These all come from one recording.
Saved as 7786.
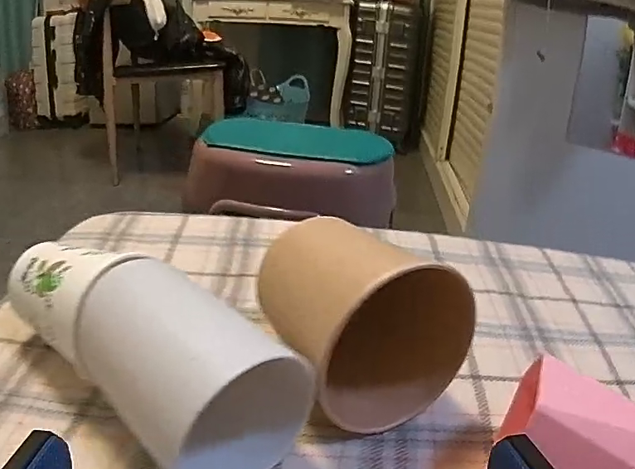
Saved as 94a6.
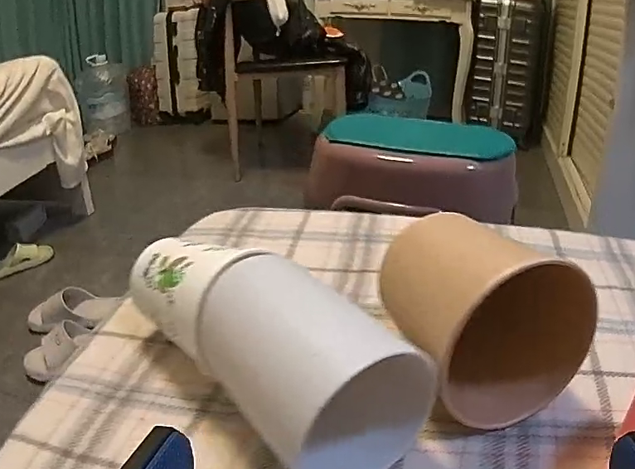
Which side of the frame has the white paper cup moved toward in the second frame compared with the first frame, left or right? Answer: right
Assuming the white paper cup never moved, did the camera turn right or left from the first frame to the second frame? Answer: left
